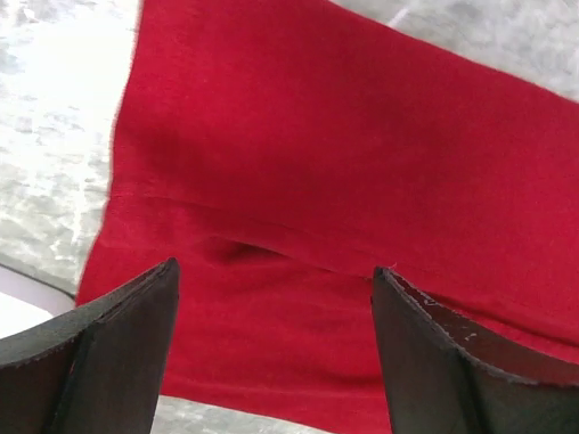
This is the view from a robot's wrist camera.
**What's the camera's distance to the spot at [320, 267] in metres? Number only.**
0.225

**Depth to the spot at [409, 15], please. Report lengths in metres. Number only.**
0.182

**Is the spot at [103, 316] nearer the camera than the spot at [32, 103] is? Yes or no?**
yes

